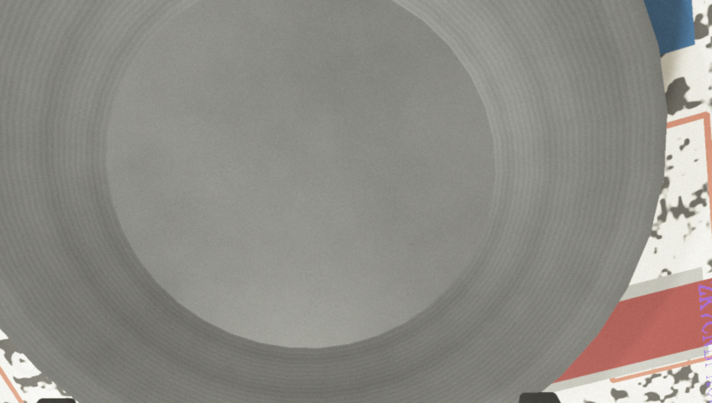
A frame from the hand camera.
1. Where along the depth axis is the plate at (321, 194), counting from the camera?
About 0.184 meters
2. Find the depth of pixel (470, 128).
About 0.176 meters
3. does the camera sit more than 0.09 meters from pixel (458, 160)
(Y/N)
Y
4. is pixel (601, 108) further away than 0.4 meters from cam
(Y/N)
N
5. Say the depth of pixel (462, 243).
About 0.191 meters
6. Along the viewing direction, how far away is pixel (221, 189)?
About 0.183 meters
